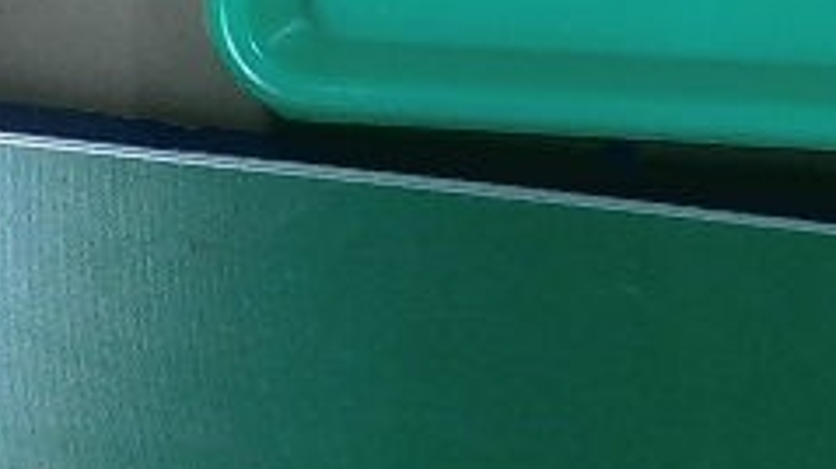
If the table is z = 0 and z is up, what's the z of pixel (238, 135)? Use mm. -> 0
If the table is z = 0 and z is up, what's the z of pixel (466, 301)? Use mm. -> 70
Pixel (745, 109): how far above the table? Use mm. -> 23
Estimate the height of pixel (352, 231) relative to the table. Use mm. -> 70
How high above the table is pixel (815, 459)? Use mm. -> 69
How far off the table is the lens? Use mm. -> 448
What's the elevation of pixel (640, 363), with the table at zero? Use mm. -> 70
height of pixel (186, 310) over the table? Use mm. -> 69
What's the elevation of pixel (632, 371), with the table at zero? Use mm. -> 70
